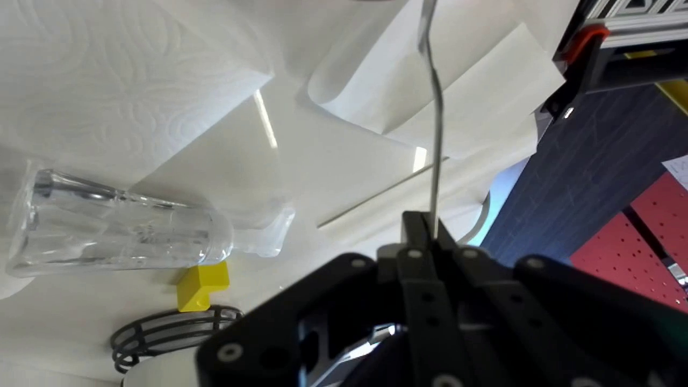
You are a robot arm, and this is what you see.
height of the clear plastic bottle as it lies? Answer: about 4.2 cm
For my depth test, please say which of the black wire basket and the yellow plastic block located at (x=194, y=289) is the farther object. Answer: the black wire basket
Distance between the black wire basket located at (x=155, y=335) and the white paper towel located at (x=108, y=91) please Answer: about 35.5 cm
